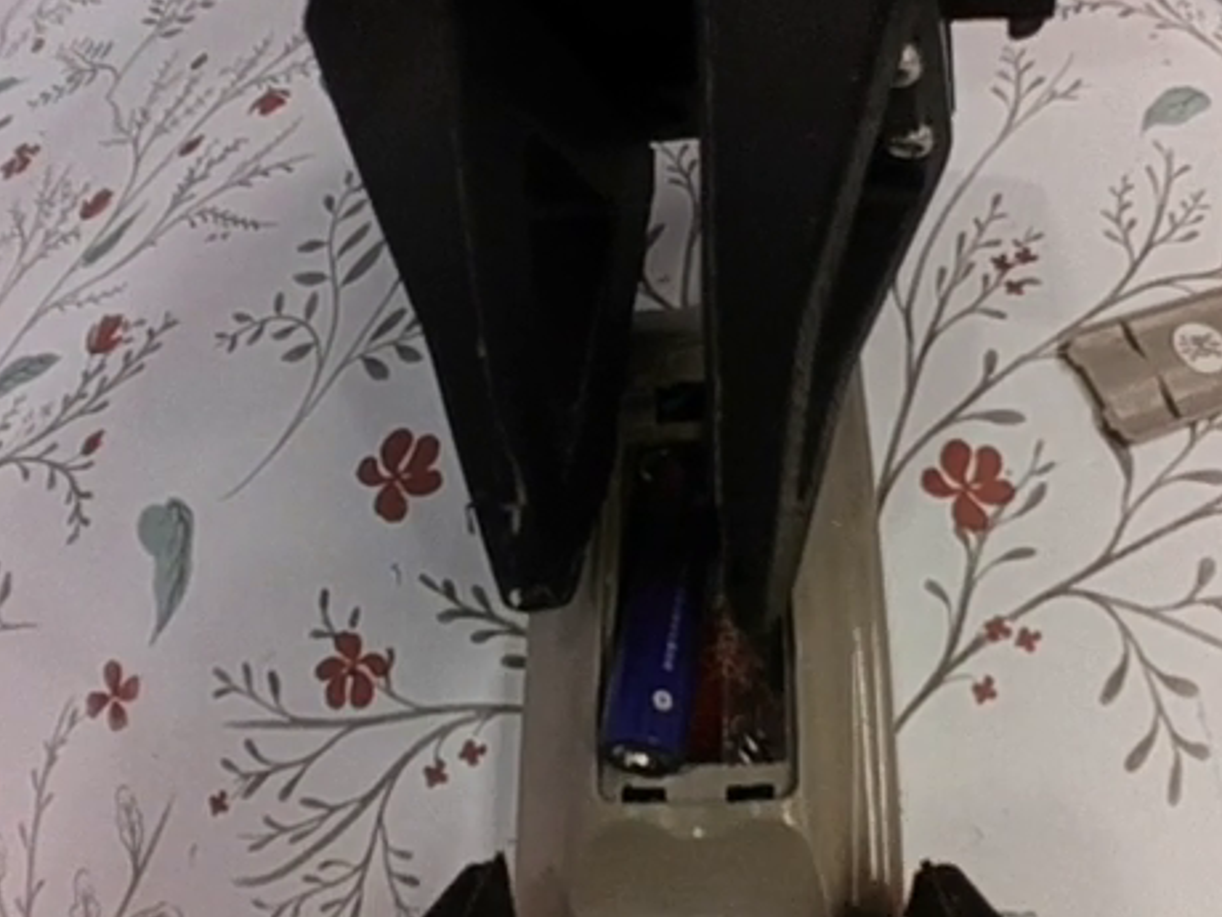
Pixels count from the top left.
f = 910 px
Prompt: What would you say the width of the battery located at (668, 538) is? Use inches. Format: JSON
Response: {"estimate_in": 0.4}

